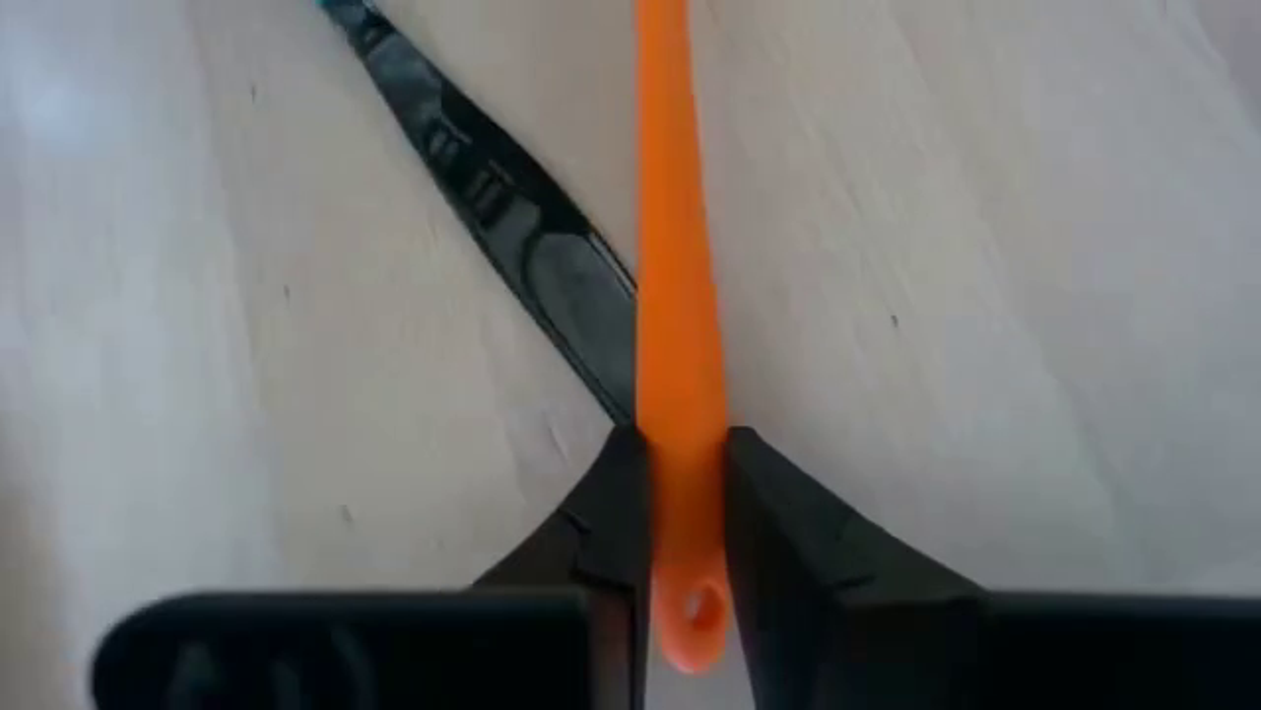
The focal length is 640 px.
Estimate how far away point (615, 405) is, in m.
0.096
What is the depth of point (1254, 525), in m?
0.085
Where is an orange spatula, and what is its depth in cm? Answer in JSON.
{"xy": [680, 395], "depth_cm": 9.3}
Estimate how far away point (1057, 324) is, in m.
0.091
